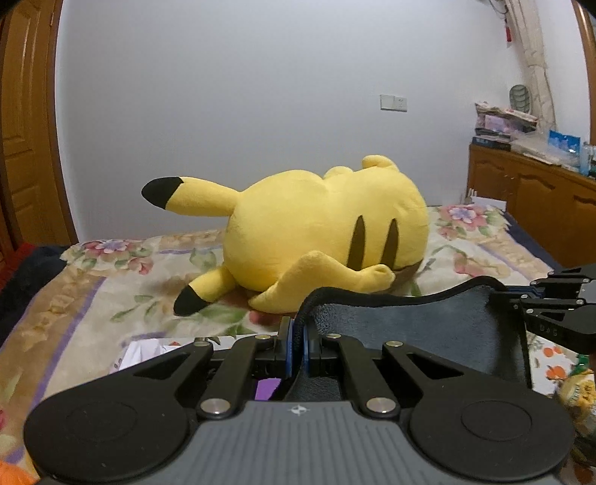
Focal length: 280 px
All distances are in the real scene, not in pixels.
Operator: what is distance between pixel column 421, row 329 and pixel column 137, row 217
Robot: ~1.64 metres
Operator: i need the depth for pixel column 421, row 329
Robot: ~0.19 metres
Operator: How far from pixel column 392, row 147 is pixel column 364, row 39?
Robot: ~0.67 metres
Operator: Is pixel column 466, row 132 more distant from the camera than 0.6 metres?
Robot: Yep
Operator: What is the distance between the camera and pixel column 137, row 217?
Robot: ~1.44 metres
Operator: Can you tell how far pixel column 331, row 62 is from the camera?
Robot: ~1.28 metres
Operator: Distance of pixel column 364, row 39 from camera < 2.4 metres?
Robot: Yep
